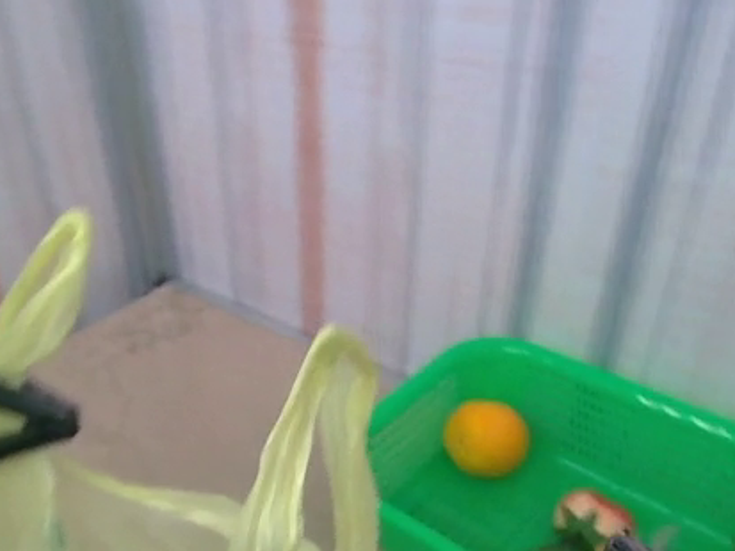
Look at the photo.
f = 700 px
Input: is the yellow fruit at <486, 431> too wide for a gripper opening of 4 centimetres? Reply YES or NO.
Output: YES
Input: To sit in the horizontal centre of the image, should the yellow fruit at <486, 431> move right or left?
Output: left
